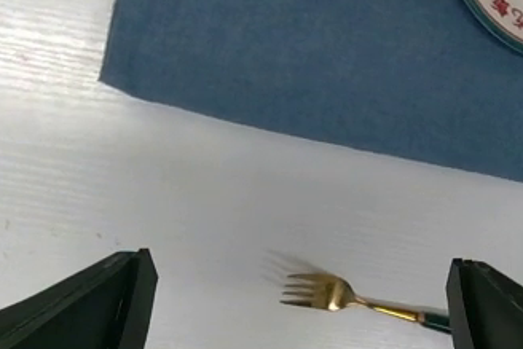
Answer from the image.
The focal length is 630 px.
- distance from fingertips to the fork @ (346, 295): 11.0 in.
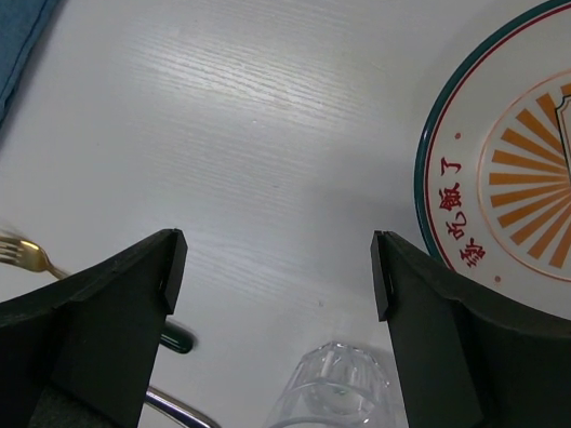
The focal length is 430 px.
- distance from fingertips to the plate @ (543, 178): 7.0 in.
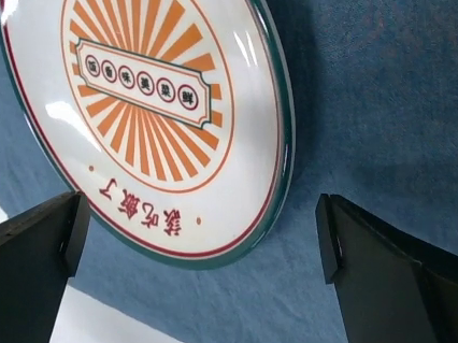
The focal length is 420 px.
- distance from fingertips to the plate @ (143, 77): 3.4 in.
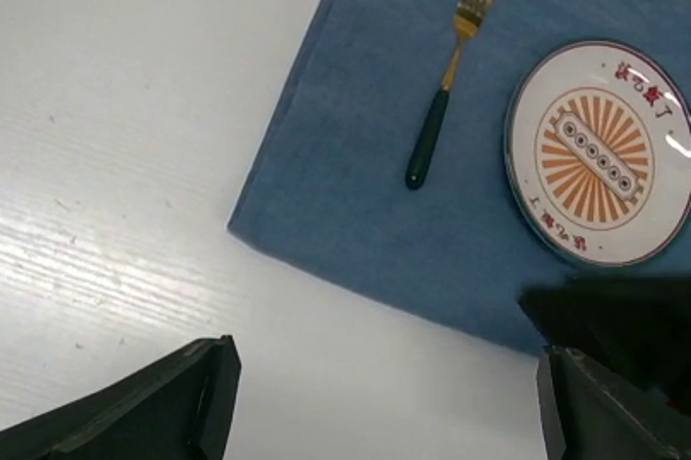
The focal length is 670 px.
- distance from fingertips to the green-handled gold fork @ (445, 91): 16.4 in.
